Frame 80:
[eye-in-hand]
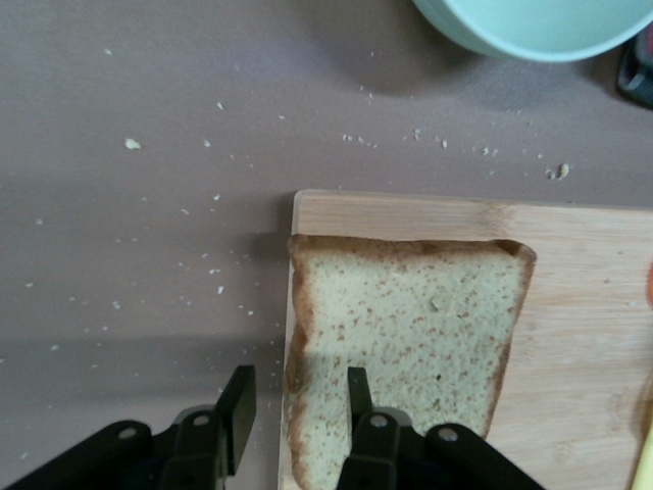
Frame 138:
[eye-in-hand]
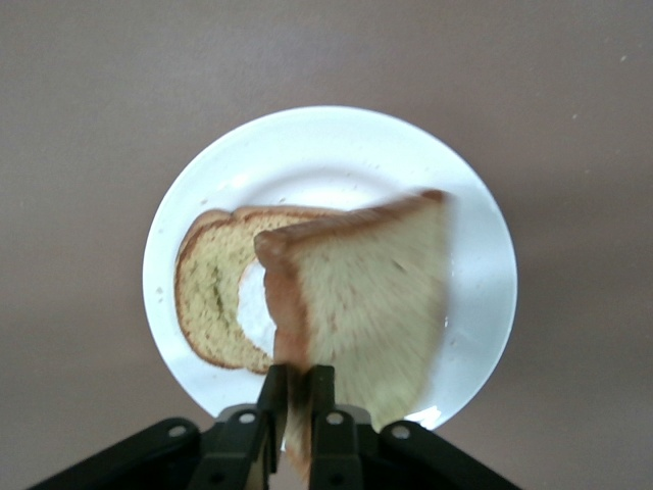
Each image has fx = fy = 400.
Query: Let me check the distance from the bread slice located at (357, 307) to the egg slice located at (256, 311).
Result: approximately 0.096 meters
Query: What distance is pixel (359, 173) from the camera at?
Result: approximately 0.229 meters
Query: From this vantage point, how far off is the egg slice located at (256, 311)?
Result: approximately 0.234 meters
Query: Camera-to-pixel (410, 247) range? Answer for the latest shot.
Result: approximately 0.173 meters
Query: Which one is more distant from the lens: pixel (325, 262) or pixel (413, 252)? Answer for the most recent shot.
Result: pixel (413, 252)
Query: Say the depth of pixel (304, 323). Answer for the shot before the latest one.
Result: approximately 0.170 meters
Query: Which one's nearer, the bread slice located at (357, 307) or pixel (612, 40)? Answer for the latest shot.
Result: the bread slice located at (357, 307)
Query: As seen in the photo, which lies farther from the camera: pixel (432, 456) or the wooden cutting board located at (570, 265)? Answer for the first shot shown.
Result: the wooden cutting board located at (570, 265)
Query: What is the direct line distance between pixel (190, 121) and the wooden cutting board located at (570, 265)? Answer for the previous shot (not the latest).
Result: approximately 0.205 meters
